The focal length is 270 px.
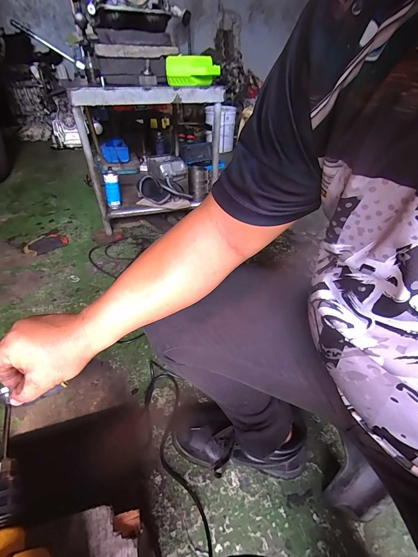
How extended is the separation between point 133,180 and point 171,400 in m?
1.29

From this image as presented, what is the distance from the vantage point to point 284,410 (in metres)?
0.48

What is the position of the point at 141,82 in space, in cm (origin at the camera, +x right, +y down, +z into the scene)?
(-25.7, -74.7, 104.6)

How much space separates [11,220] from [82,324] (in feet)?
4.74

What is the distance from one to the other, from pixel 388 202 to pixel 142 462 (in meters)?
0.64

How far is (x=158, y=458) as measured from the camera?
585mm

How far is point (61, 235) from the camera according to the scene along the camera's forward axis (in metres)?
1.30

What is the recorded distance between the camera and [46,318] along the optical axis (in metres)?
0.32

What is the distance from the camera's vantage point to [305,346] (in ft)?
1.20

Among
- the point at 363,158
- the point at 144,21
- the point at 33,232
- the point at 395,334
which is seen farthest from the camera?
the point at 33,232

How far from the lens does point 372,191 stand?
19.6 centimetres

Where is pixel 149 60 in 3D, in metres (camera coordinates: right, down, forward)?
(-0.233, -0.854, 1.073)

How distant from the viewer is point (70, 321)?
1.057 feet

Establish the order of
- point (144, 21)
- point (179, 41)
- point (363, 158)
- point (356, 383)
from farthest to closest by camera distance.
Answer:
point (179, 41), point (144, 21), point (356, 383), point (363, 158)

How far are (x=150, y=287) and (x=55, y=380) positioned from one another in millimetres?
146

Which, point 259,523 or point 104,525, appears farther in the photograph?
point 259,523

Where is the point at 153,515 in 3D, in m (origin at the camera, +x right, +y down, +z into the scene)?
(-0.102, 0.442, 0.510)

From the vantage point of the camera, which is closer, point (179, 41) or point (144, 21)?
point (144, 21)

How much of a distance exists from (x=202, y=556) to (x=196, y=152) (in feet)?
6.99

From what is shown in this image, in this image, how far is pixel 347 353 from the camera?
25.2cm

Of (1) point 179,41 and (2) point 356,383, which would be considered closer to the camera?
(2) point 356,383

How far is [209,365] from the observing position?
0.40 metres

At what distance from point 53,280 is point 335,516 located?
1075mm
